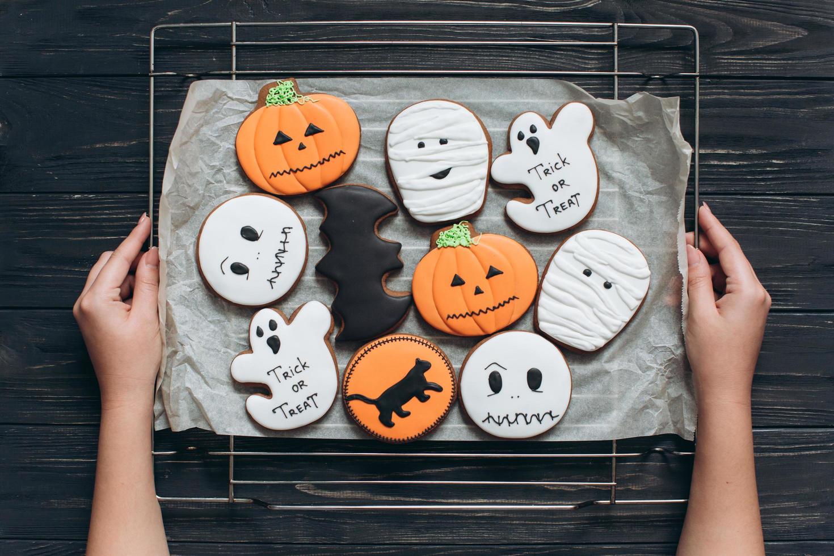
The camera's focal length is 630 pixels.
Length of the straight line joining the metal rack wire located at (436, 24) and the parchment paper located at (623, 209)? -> around 0.218m
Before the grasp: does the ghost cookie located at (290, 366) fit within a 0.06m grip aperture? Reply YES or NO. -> NO
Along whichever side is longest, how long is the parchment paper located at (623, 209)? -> around 0.427m
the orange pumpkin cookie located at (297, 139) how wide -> around 0.102m
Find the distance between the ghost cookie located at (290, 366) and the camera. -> around 0.511m
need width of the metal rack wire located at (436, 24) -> around 0.446m
